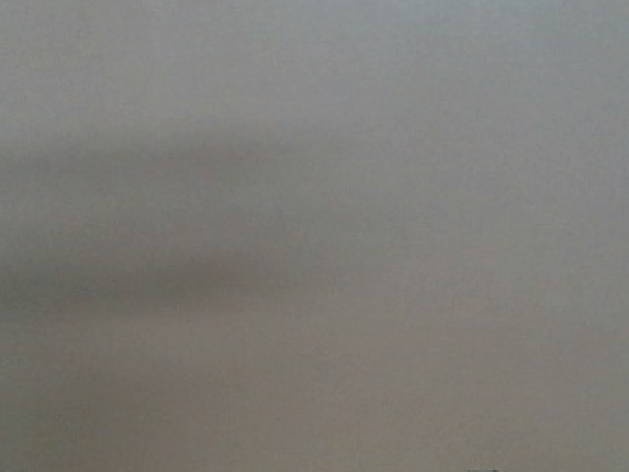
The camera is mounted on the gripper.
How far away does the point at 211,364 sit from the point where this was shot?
Roughly 64.1cm
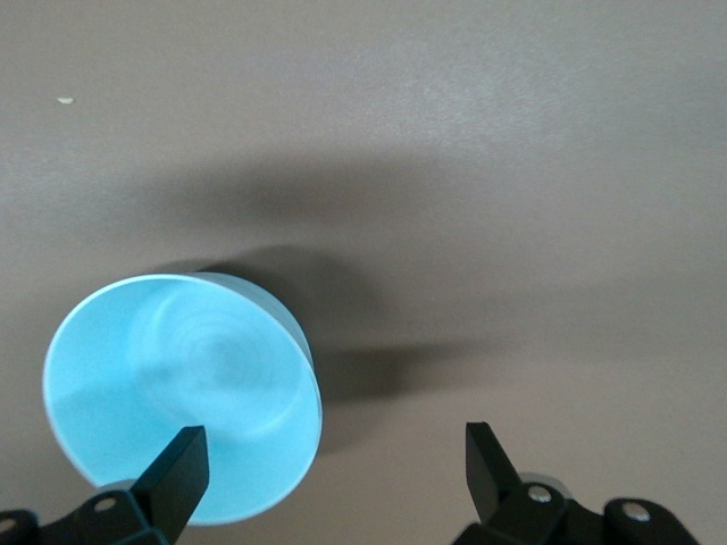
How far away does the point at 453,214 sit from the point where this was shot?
Roughly 20.1cm
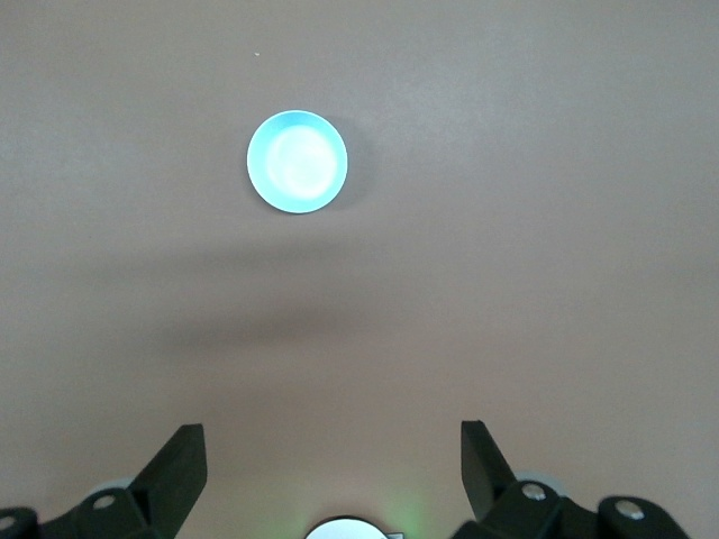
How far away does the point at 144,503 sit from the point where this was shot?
Roughly 11.2cm
